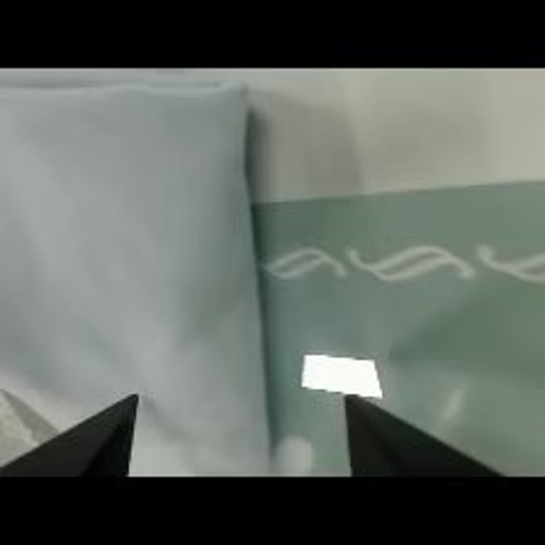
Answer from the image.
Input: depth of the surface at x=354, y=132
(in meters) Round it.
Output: ~0.14 m
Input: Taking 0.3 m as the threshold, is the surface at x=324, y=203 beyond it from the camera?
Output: No
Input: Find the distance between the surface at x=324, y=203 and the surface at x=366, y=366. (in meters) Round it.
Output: ~0.05 m
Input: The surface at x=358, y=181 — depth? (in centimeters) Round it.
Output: ~14 cm
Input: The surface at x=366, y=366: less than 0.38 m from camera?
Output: Yes
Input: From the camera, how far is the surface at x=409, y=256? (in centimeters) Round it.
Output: ~15 cm
